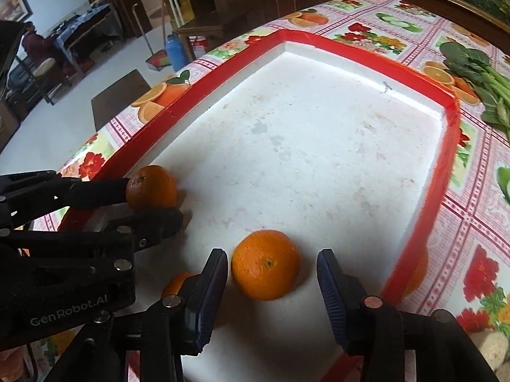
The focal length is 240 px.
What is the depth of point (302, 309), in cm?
12.2
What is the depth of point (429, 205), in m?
0.118
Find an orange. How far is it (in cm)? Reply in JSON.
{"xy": [265, 261], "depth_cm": 10.8}
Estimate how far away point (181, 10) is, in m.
1.460
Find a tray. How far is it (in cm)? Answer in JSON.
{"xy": [318, 139], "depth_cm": 17.8}
